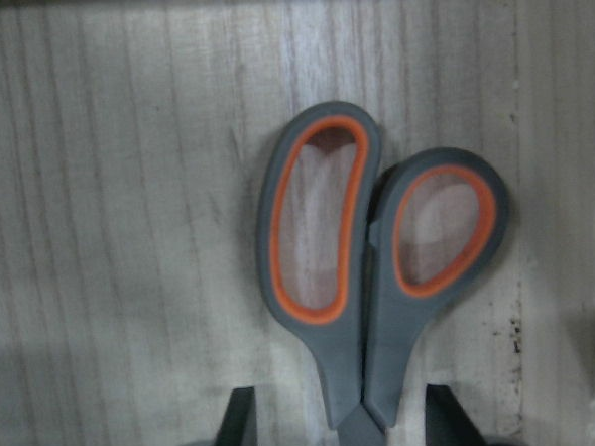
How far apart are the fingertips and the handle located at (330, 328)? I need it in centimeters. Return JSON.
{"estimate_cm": 3.2}
